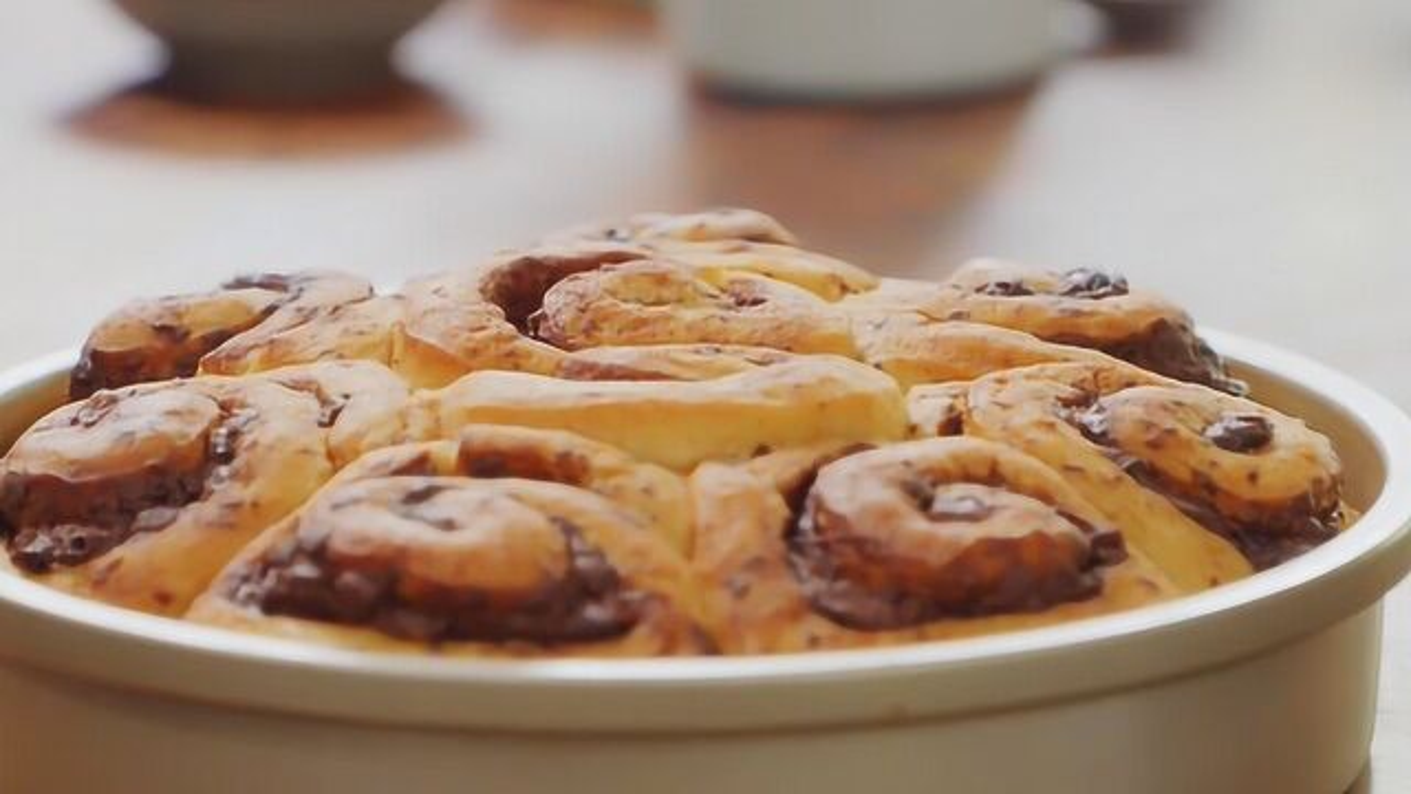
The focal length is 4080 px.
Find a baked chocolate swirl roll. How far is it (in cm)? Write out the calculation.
Pixel: (477, 556)
Opposite edges: (195, 605), (671, 548)
Size in the image = √((671 - 195)² + (605 - 548)²) = 479 px
Physical size ≈ 6.8 cm
Depth = focal length × physical size / size in the image = 4080 × 6.8 / 479 = 57.9 cm
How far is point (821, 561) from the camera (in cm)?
58.8
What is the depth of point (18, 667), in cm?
58.9
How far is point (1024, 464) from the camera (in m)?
0.612
